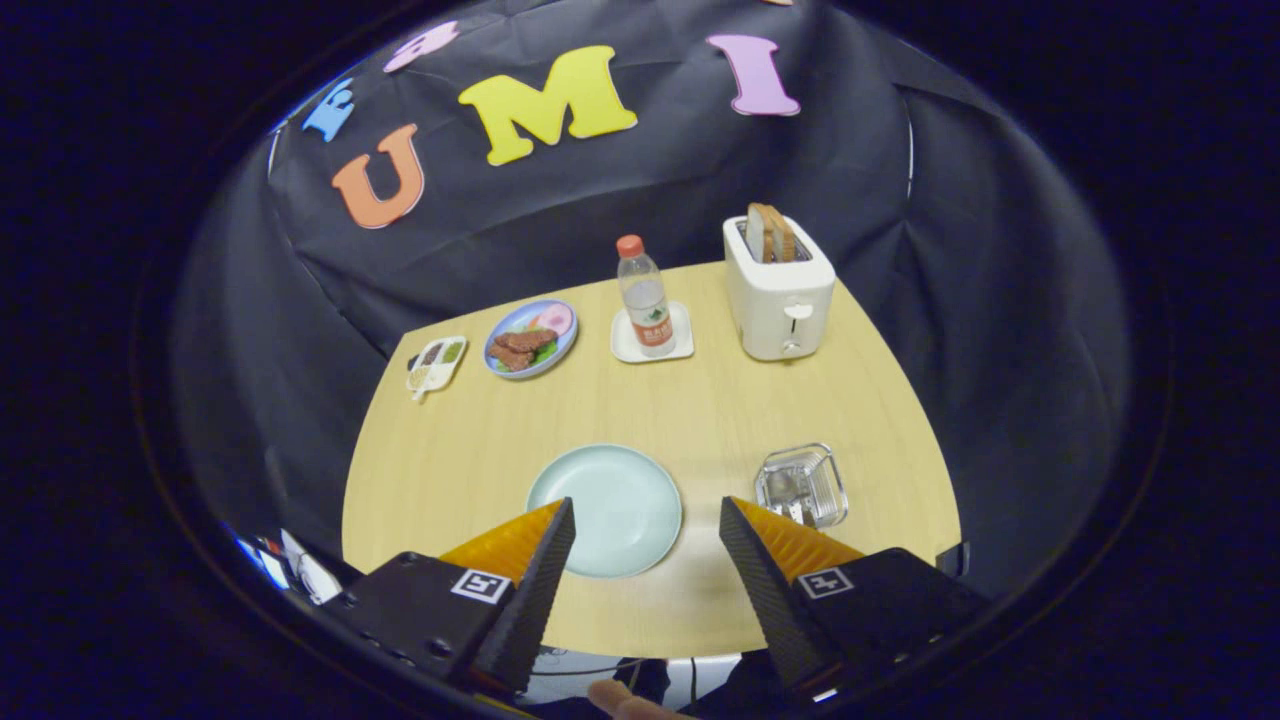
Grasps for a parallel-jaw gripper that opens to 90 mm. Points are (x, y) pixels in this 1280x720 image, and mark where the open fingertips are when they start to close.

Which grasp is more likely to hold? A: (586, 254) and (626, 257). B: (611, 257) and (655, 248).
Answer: B

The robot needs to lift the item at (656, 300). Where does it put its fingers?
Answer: [[609, 263], [657, 253]]

